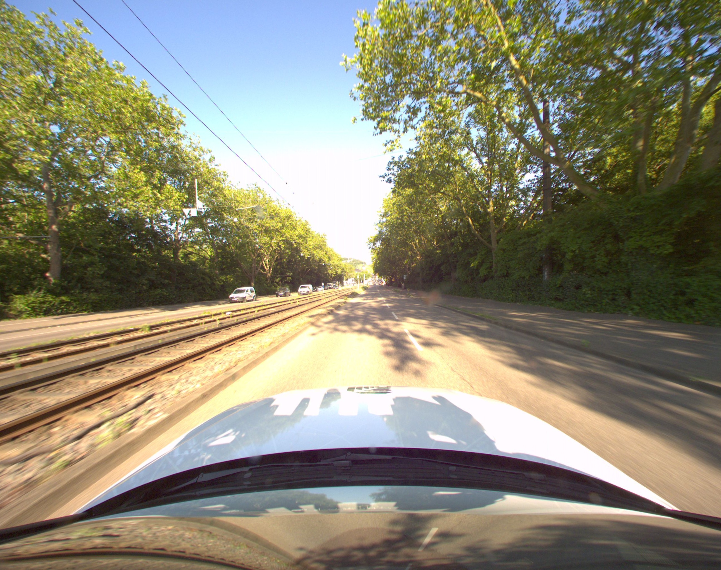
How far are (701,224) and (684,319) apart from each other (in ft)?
9.92

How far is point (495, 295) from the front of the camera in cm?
1916

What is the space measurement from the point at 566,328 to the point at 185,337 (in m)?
11.5

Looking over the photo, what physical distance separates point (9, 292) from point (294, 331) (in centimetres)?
2025

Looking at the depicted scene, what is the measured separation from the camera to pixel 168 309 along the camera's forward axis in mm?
22900

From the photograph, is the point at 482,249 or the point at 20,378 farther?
the point at 482,249

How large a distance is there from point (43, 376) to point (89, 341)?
404 cm

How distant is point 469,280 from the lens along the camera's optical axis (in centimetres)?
2509

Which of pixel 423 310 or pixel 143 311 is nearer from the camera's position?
pixel 423 310

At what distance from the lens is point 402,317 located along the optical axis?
12.6m

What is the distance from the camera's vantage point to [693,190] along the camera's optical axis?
23.9 feet

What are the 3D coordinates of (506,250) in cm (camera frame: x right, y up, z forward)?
(910, 210, 1735)

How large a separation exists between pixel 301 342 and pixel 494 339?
5331 millimetres

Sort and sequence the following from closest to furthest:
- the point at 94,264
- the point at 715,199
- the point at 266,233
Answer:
the point at 715,199
the point at 94,264
the point at 266,233

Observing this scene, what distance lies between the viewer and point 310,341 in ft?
24.5

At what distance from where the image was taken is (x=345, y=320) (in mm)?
12018

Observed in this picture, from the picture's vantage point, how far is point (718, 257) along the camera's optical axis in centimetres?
728

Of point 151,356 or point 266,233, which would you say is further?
point 266,233

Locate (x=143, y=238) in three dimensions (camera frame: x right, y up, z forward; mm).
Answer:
(-20331, 4050, 24714)

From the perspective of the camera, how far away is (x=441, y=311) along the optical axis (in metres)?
15.7

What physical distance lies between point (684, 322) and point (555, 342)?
14.6 feet

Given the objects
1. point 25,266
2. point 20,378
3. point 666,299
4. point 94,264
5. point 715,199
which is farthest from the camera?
point 94,264

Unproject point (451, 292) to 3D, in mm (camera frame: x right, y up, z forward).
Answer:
(10156, -1106, 31813)
